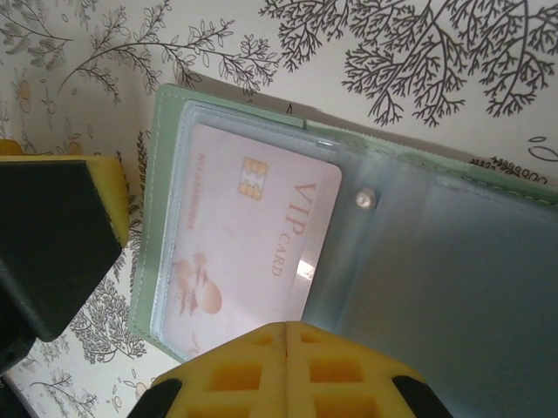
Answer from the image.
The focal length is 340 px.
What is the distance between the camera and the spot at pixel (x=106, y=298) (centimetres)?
About 17.0 centimetres

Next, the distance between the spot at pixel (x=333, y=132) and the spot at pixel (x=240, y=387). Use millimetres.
About 68 millimetres

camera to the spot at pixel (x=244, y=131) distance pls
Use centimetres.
About 11.1 centimetres

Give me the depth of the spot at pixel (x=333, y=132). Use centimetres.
About 9.6 centimetres

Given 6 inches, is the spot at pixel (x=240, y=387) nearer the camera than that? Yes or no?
Yes

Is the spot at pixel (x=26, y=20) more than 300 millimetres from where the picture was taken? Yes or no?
No

